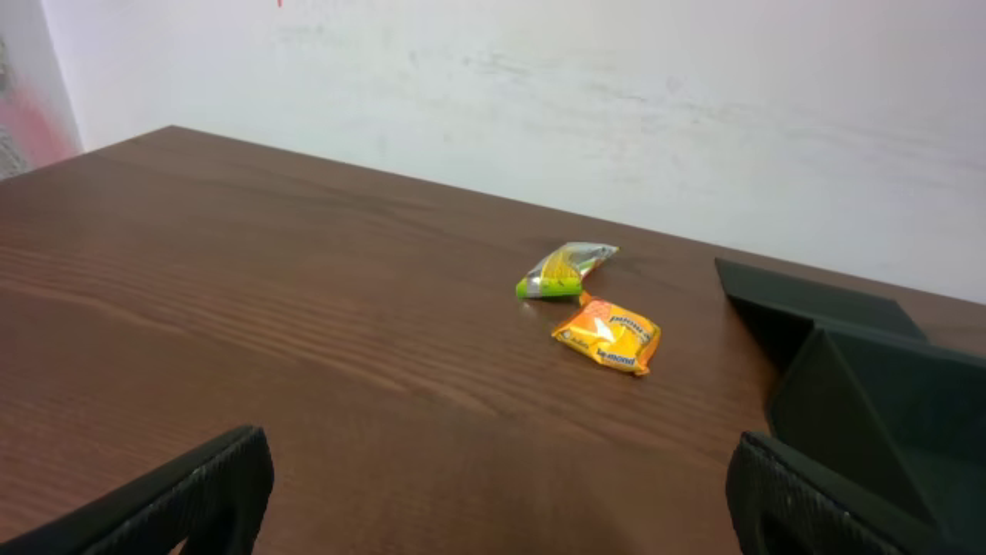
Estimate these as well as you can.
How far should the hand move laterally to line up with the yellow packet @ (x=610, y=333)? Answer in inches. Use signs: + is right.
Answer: +3
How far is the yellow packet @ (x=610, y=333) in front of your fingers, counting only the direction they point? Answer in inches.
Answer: 10
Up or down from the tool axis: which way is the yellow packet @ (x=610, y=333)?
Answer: down
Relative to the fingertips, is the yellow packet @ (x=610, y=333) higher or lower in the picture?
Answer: higher
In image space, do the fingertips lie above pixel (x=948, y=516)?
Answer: yes
